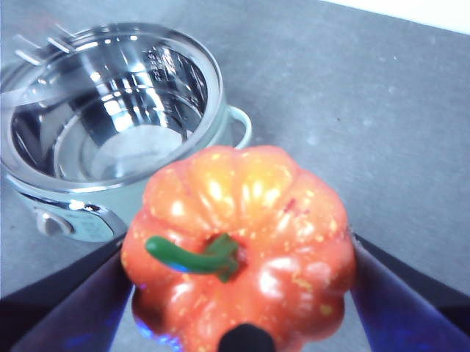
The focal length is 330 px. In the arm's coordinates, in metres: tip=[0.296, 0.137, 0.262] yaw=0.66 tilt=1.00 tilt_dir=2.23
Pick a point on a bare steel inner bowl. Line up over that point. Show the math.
Bare steel inner bowl: at (110, 125)
Where the gripper would land: (240, 238)
Gap right in the picture ~ -0.179 m
Gap up in the picture ~ 0.268 m
Picture right, in the arm's axes = (cos(yaw), sin(yaw)) = (cos(0.66), sin(0.66)) = (0.790, 0.613)
Picture up, in the arm's axes = (-sin(yaw), cos(yaw)) = (-0.613, 0.790)
Move = gap right * picture right + gap up * picture up = -0.179 * (0.790, 0.613) + 0.268 * (-0.613, 0.790) = (-0.306, 0.102) m
New position = tip + move = (0.296, 0.137) + (-0.306, 0.102) = (-0.010, 0.239) m
Length of the move = sqrt((-0.306)**2 + 0.102**2) = 0.323 m
Already lined up (within 0.02 m)? 0.323 >= 0.02, so no
